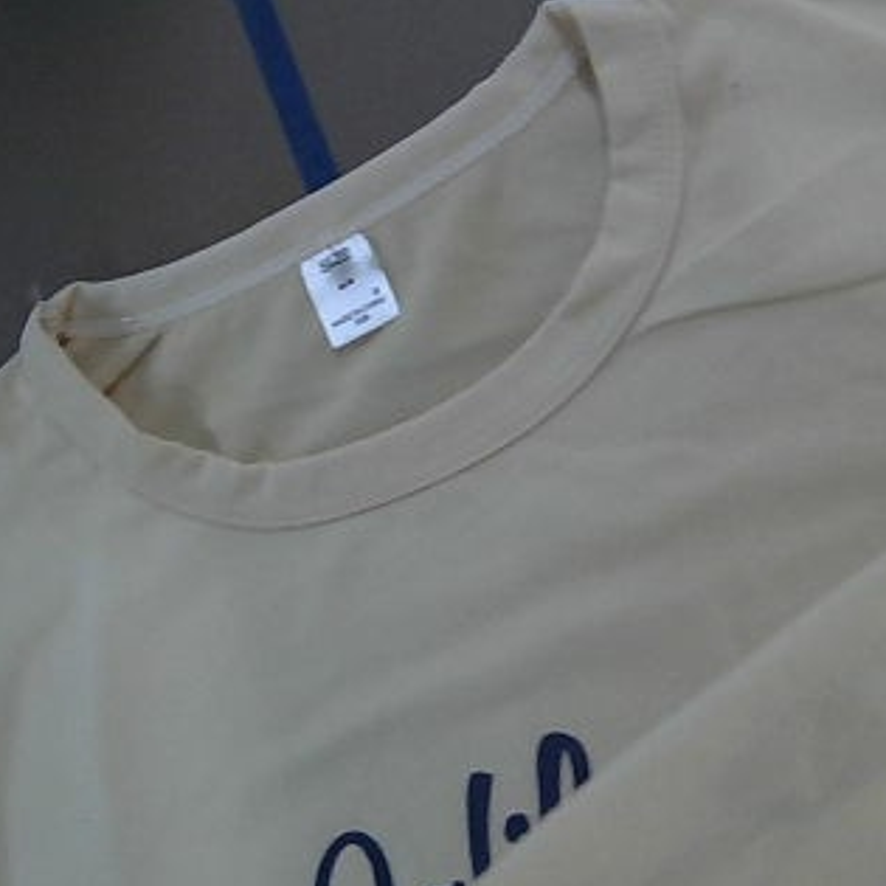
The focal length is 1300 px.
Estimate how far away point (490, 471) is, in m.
0.33
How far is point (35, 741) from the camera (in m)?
0.37
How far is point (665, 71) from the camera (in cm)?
31.8
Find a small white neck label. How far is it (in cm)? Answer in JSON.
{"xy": [350, 288], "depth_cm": 34.5}
